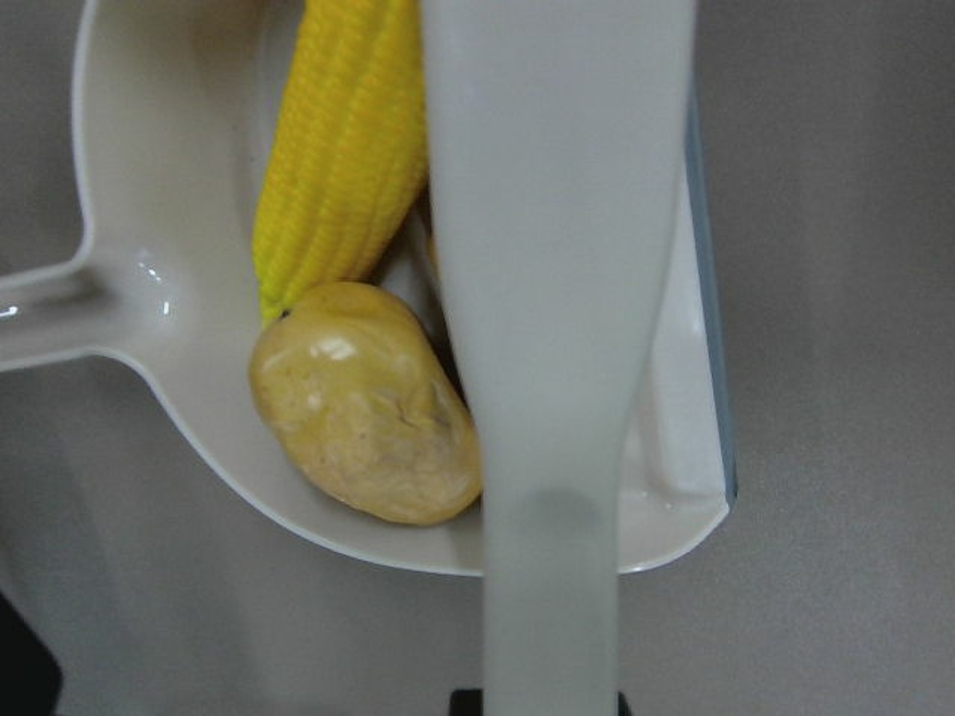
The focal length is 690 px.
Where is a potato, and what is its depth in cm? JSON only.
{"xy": [352, 391], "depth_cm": 20.2}
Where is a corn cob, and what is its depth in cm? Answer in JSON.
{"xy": [346, 172], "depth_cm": 19.1}
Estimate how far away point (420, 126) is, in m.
0.179
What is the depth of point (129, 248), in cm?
22.4
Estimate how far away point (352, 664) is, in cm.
33.4
